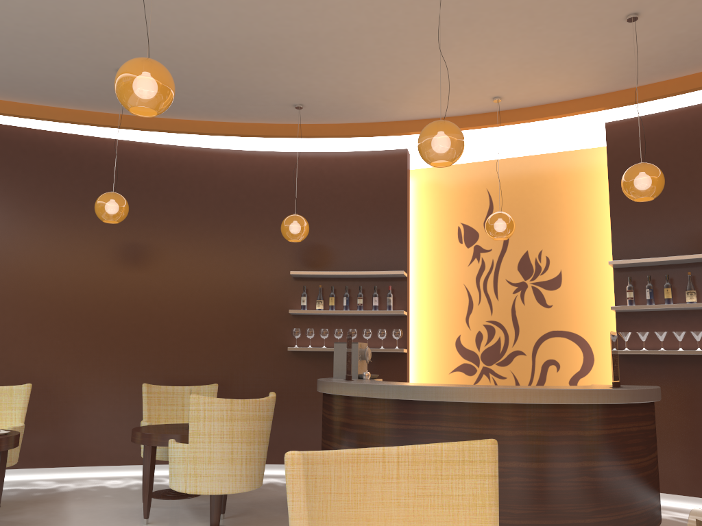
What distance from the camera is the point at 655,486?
4507 mm

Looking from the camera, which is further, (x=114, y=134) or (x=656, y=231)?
(x=114, y=134)

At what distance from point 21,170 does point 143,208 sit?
1.34m

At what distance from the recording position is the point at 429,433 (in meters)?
4.18

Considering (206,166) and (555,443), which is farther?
(206,166)

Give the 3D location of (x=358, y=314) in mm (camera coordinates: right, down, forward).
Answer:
(82, 578, 6885)

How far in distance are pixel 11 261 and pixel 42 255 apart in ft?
1.00

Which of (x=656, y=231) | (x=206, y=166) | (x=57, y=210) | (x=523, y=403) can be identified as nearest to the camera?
(x=523, y=403)

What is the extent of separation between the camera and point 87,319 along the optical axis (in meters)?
6.75

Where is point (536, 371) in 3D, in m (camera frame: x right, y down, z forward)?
(2.15, 1.26, 7.04)

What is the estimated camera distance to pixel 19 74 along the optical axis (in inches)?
236

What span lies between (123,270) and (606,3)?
5500 mm

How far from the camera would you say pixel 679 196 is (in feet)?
19.4

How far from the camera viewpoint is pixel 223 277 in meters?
7.17

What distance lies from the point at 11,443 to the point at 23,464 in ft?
7.44

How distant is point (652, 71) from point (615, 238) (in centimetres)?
163

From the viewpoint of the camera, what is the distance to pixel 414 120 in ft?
22.8

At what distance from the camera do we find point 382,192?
728 cm

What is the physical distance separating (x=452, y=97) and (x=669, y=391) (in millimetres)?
3575

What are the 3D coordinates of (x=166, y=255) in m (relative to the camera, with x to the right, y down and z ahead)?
(-2.15, -0.08, 7.09)

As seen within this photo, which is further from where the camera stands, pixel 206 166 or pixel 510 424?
pixel 206 166

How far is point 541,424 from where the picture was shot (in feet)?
13.3

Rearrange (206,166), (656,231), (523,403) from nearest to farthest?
(523,403)
(656,231)
(206,166)
